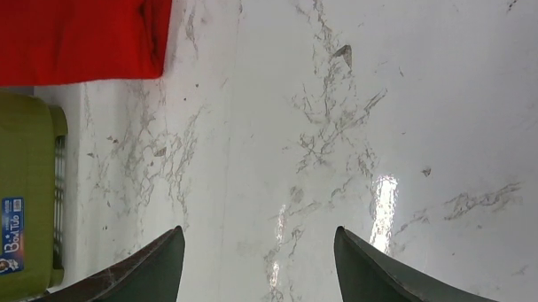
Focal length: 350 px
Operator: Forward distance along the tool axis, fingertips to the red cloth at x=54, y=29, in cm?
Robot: 27.5 centimeters
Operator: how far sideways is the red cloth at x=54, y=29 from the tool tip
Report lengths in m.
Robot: 0.211 meters left
